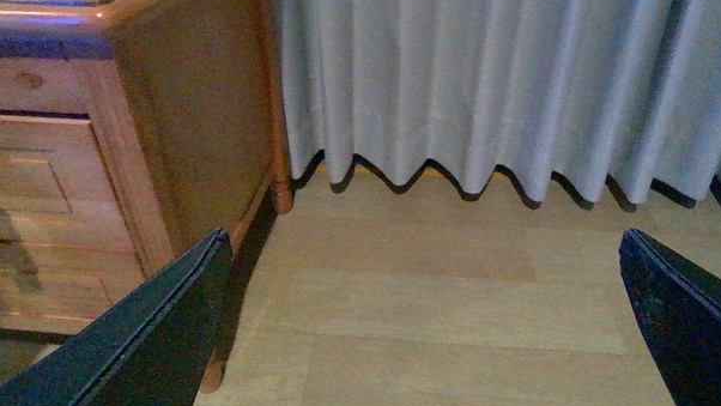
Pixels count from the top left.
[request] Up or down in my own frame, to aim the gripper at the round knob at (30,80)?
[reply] down
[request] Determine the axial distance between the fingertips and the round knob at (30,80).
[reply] 286 mm
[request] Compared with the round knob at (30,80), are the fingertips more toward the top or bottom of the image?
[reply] bottom
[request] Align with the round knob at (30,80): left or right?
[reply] left
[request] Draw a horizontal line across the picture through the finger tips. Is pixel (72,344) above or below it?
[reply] below
